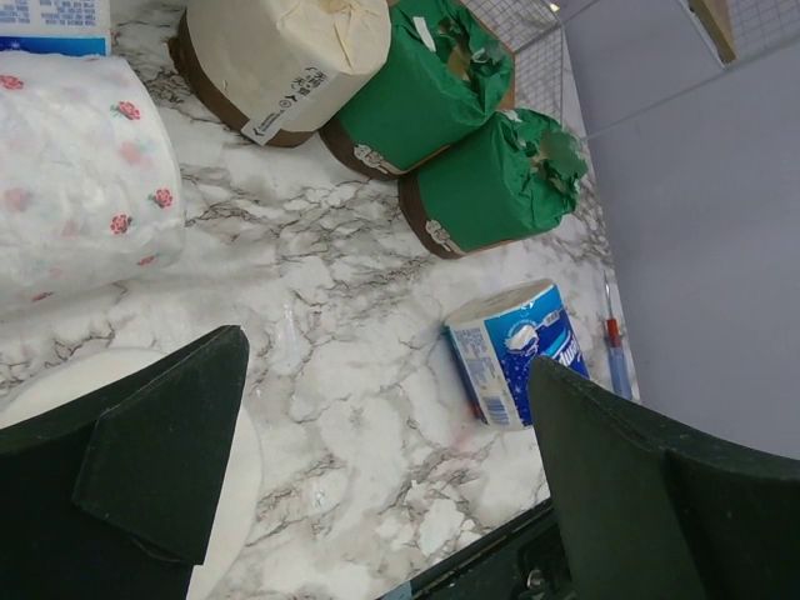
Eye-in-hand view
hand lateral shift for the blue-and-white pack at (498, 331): right: 8.7 centimeters
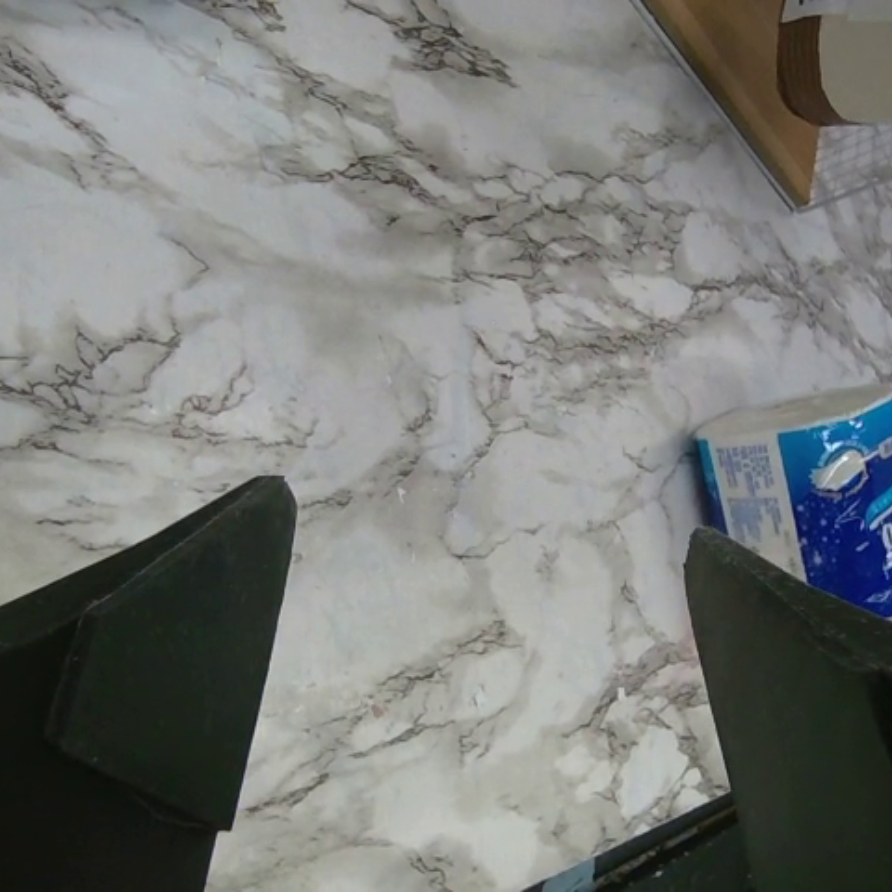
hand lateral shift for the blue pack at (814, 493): right: 15.7 centimeters
